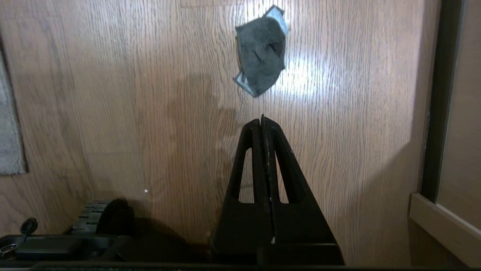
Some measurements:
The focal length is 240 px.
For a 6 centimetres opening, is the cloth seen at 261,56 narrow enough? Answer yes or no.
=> No.
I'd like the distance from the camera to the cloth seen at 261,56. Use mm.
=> 439 millimetres.
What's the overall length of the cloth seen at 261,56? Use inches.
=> 5.9 inches.
